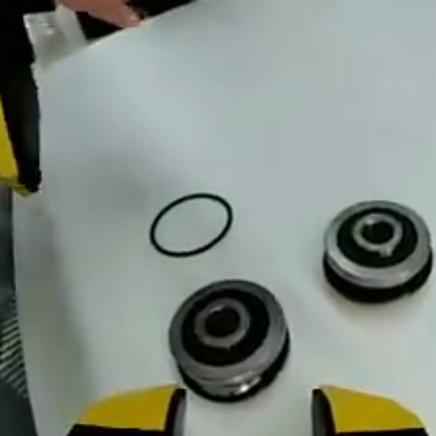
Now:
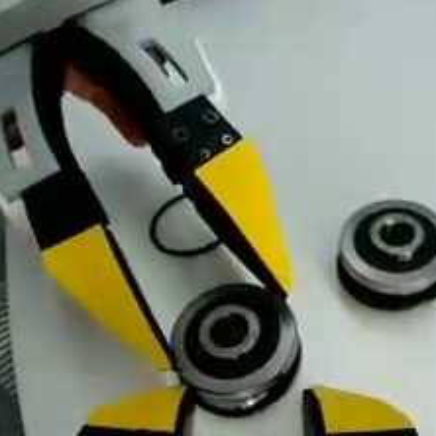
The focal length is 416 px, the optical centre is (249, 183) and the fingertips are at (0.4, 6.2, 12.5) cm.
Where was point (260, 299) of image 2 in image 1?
[250, 293]
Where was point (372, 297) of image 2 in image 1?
[354, 291]
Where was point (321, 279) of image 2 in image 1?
[306, 274]
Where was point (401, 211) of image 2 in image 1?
[382, 210]
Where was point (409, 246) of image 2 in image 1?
[389, 243]
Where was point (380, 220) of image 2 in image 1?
[361, 220]
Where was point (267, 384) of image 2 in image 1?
[259, 370]
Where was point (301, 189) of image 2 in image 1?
[289, 191]
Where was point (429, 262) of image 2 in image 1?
[408, 257]
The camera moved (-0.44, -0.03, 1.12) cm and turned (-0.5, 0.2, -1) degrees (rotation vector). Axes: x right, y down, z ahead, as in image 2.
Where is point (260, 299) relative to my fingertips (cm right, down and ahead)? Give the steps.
Match in image 1: (250, 293)
Lens distortion: small
Corrected for the turn = (250, 293) rotated by (0.5, -0.2, 1) degrees = (247, 289)
Disparity in x = 247 - 260 = -13 px
Pixels from centre = 247 - 249 = -2 px
Depth = (focal length * move right - pixels from centre * move ahead) / disparity = (416 * (-0.44) - (-2) * 1.12) / (-13) = (-183.04 - (-2.24)) / (-13) = -180.8 / (-13) = 13.9 cm
Right of the camera = (x - centre x) * depth / focal length = (260 - 249) * 13.9 / 416 = 0.4 cm
Down from the camera = (y - centre y) * depth / focal length = (299 - 183) * 13.9 / 416 = 3.9 cm
From the fingertips = (right, down, depth) - fingertips = (0.4, 3.9, 13.9) - (0.4, 6.2, 12.5) = (0.0, -2.3, 1.4) cm
Would the fingertips close on that exact spot? no
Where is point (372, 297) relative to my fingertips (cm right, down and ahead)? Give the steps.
Match in image 1: (354, 291)
Lens distortion: large, but it mostly cancels out here
Corrected for the turn = (354, 291) rotated by (0.5, -0.2, 1) degrees = (350, 289)
Disparity in x = 350 - 372 = -22 px
Pixels from centre = 350 - 249 = 101 px
Depth = (focal length * move right - pixels from centre * move ahead) / disparity = (416 * (-0.44) - 101 * 1.12) / (-22) = (-183.04 - 113.12) / (-22) = -296.16 / (-22) = 13.5 cm
Right of the camera ~ 4.2 cm
Down from the camera ~ 3.9 cm
From the fingertips = (right, down, depth) - fingertips = (4.2, 3.9, 13.5) - (0.4, 6.2, 12.5) = (3.8, -2.3, 1.0) cm
Would the fingertips close on that exact spot? no
